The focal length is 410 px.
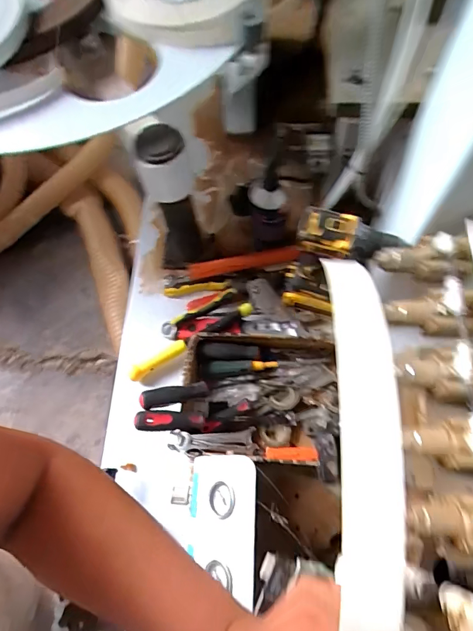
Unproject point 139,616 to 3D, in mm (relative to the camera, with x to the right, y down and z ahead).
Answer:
(-67, 208, 282)

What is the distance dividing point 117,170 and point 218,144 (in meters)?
0.588

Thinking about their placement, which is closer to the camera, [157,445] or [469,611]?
[469,611]

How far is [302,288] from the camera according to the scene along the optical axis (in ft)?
2.375

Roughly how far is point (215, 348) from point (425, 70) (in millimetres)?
507

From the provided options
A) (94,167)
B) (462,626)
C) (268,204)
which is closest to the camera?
(462,626)

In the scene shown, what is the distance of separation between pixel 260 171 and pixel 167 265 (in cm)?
28.8

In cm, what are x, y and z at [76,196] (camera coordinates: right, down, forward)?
(-56.9, -42.3, 145.3)

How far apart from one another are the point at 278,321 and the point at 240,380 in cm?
13.7

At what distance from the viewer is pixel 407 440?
0.425 meters

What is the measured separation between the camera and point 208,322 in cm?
77.0

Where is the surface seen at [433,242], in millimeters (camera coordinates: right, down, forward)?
(230, -86, 475)

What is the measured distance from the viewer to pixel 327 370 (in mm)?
716

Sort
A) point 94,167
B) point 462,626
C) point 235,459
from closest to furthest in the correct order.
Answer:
point 462,626 < point 235,459 < point 94,167

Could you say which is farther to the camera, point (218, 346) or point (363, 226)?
point (218, 346)

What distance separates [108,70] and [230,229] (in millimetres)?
322

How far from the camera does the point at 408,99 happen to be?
53.2cm

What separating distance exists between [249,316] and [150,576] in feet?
1.706

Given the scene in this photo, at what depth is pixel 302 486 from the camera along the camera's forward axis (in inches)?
26.24

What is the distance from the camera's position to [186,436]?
62.3cm

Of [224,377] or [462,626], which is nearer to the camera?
[462,626]

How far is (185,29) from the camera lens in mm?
522

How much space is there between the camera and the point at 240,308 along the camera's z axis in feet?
2.479
